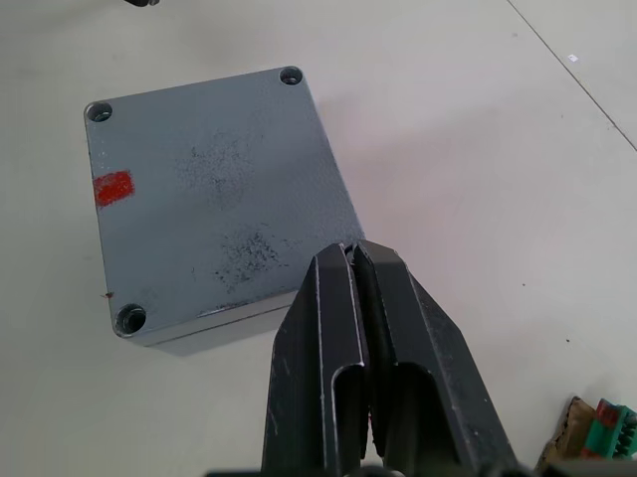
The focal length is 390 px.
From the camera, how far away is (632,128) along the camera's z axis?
0.703 ft

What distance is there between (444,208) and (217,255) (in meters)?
0.12

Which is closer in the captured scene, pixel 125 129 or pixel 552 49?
pixel 125 129

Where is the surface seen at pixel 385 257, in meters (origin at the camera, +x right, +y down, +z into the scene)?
(0.015, 0.005, 0.087)

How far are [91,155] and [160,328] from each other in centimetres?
6.0

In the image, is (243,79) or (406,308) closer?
(406,308)

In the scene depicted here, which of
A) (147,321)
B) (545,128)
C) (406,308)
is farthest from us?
(545,128)

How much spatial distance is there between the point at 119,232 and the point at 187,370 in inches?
2.45

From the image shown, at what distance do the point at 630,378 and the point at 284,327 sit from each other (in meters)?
0.17

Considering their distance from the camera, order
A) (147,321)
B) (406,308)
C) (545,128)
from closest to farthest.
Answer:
(406,308)
(147,321)
(545,128)

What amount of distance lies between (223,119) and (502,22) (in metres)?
0.21

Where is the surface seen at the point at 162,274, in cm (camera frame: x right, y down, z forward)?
(-4.3, 1.0, 10.8)

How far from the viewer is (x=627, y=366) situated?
16.0 centimetres

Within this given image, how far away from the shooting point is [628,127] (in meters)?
0.21

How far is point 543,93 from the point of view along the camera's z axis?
8.66 inches

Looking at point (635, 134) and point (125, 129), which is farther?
point (635, 134)

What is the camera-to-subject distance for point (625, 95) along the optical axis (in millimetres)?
224

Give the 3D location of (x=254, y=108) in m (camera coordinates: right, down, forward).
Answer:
(-0.021, -0.043, 0.130)

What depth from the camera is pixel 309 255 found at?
11.1 cm

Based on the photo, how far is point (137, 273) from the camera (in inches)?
4.21

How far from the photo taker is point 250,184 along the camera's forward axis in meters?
0.12

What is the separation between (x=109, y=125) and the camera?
0.405ft

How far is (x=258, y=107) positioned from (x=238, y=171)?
0.98 inches
